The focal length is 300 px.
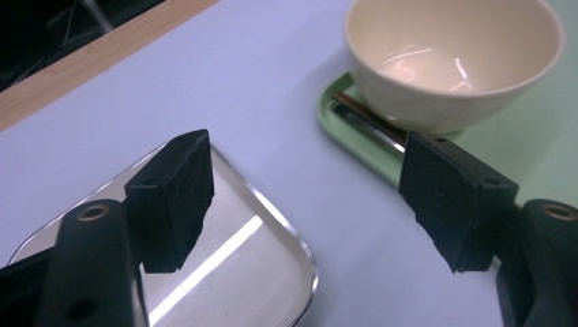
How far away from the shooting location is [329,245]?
185 millimetres

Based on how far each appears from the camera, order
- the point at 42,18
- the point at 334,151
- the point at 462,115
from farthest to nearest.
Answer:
the point at 42,18 > the point at 334,151 > the point at 462,115

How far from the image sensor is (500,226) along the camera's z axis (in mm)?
76

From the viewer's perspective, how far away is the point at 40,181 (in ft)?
0.78

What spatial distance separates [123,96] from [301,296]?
24.3cm

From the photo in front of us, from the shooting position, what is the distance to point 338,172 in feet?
0.69

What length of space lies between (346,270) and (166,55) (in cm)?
27.2

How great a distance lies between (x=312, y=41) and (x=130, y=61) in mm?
190

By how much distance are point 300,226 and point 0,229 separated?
222 millimetres

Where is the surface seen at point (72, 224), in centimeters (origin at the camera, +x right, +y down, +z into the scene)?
(-4.9, 1.4, 6.7)

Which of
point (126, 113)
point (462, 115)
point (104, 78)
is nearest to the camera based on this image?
point (462, 115)

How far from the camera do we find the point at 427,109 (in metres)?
0.17

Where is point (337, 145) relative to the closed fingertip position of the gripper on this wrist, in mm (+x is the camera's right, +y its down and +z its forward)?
(32, -9, 116)

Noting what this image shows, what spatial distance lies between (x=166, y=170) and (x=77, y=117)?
0.839 ft

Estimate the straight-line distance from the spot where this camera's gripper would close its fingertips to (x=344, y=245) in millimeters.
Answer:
98

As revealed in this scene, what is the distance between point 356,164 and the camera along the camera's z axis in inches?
8.39

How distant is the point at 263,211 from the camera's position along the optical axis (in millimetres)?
195

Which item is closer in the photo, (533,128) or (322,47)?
(533,128)

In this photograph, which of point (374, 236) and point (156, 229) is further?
point (374, 236)

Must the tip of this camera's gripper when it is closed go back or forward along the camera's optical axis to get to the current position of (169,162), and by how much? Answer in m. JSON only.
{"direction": "back", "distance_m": 0.025}

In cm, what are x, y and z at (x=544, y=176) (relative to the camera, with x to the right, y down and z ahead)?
(16.6, 0.8, 19.1)

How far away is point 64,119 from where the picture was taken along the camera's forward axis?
272 mm

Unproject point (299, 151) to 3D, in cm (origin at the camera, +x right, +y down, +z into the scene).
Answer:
(0.8, -0.9, 22.4)

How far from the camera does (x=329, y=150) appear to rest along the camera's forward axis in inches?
8.72

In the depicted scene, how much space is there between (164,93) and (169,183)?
229 millimetres

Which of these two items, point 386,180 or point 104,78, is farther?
point 104,78

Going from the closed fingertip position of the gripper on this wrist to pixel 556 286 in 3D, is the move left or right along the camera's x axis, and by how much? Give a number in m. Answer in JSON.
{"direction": "right", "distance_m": 0.043}
